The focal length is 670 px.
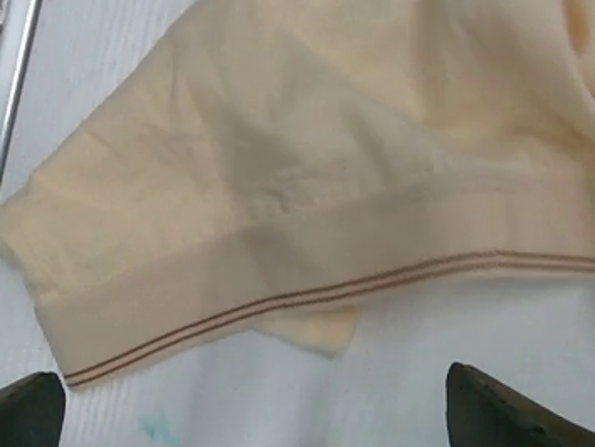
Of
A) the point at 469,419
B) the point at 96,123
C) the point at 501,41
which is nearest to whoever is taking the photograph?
the point at 469,419

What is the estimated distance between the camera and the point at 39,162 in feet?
0.797

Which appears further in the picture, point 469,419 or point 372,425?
point 372,425

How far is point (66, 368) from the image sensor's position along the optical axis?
0.235 metres

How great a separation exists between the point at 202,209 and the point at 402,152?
0.242 feet

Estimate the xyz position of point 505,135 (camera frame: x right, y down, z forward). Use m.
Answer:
(0.071, -0.030, 0.233)

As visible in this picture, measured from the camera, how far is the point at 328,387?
24.4 cm

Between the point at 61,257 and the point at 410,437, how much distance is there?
14.4 centimetres

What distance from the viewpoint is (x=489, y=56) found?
0.221 metres

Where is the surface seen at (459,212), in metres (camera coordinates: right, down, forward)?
(0.050, -0.003, 0.209)

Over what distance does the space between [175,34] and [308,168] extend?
7.0cm

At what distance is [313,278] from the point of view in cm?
22.8

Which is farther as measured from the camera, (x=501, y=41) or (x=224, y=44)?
(x=224, y=44)

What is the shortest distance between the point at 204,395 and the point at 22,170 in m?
0.106

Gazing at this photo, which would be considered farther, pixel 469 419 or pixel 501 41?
pixel 501 41

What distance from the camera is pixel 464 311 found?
24.8 cm

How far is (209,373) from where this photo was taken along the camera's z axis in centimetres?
24.2

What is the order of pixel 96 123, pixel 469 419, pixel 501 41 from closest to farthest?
pixel 469 419 → pixel 501 41 → pixel 96 123

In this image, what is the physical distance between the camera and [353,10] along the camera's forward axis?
24.8 cm

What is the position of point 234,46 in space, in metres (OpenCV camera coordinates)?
(-0.022, -0.062, 0.241)

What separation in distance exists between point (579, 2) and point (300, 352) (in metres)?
0.147

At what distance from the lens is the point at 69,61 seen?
9.66 inches

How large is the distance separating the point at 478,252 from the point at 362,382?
71 millimetres
